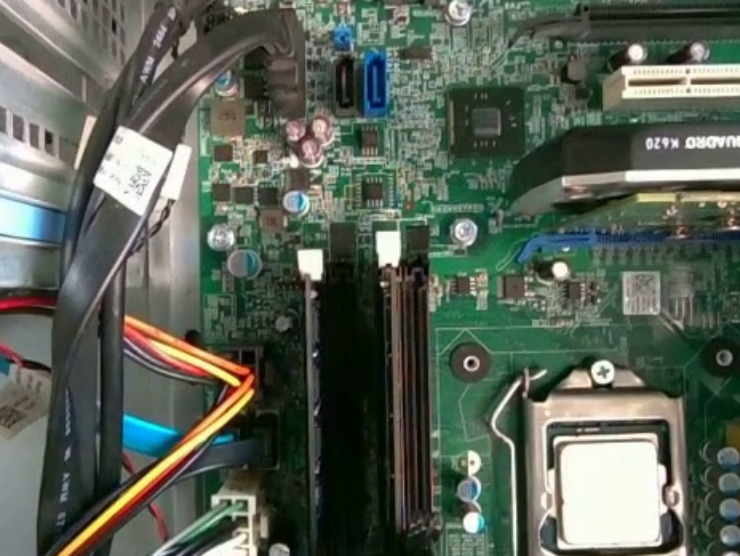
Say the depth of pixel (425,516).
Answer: 17.6 centimetres
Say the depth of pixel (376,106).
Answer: 18.0 centimetres
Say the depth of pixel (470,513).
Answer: 18.6 centimetres
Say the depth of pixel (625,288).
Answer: 18.9 centimetres
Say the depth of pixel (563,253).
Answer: 18.8 centimetres
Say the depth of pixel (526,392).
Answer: 18.4 centimetres
